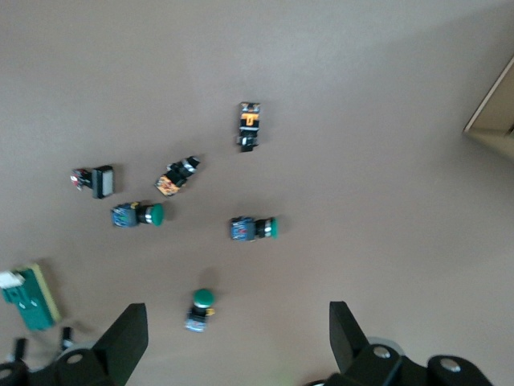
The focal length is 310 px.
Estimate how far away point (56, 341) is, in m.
0.617
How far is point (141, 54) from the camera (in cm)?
47.0
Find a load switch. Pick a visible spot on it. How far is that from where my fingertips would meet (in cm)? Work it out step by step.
Where the fingertips would meet: pixel (238, 307), depth ≈ 16.4 cm
Load switch: pixel (32, 295), depth ≈ 54.4 cm
Forward = object depth - fingertip depth = 54.4 - 16.4 = 38.0 cm
Right of the fingertips ≈ -38.9 cm
Down from the fingertips ≈ 11.9 cm
Distance = sqrt(forward^2 + right^2 + down^2) = sqrt(38.0^2 + (-38.9)^2 + 11.9^2) = 55.7 cm
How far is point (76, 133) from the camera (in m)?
0.501
